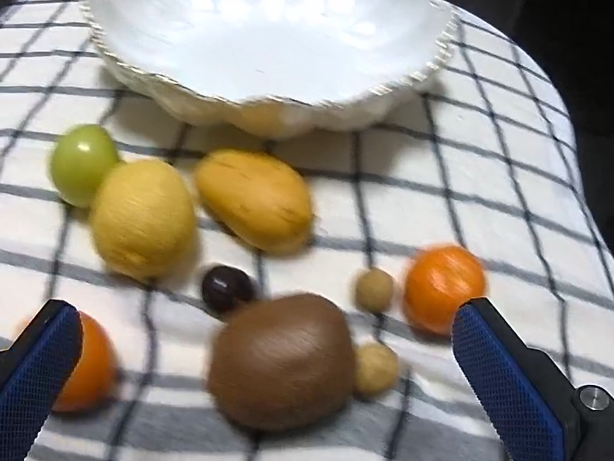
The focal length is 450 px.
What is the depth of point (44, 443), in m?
0.161
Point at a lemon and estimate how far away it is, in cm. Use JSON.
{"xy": [144, 229], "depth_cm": 19.8}
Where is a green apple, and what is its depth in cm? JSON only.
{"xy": [83, 163], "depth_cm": 23.1}
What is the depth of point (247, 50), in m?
0.366
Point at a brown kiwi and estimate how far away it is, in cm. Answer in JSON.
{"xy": [280, 371], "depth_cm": 15.6}
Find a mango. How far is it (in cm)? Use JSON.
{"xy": [255, 210], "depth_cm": 22.9}
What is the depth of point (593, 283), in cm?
23.4
